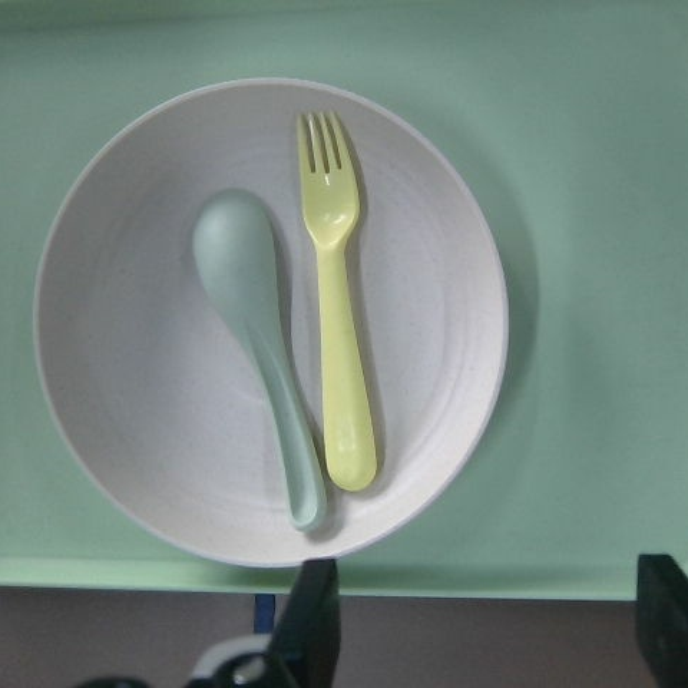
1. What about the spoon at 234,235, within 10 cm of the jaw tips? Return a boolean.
false
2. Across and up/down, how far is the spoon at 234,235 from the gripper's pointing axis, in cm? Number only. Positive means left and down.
(9.9, -9.2)
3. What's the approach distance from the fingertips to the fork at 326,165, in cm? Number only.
14.0
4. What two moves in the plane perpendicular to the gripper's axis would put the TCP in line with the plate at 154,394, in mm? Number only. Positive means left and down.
(140, -21)
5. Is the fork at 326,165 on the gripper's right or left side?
left
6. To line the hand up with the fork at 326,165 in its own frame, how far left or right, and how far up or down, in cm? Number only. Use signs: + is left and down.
(6.1, -12.2)
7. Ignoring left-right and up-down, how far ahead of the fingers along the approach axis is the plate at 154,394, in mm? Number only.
140
